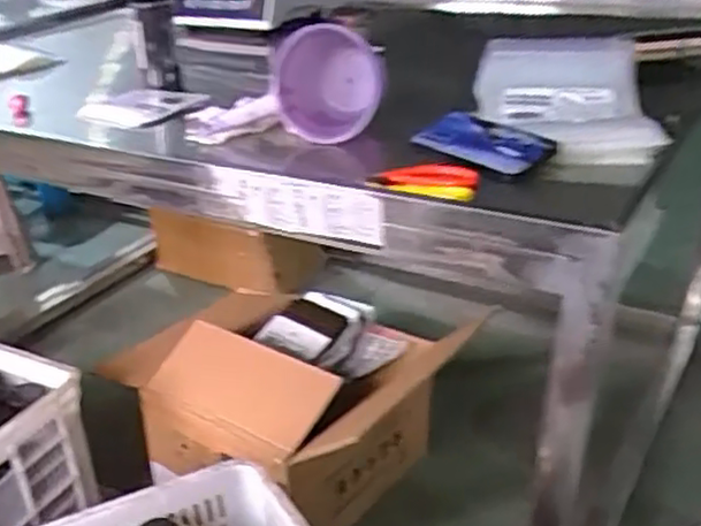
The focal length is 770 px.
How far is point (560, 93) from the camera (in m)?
0.874
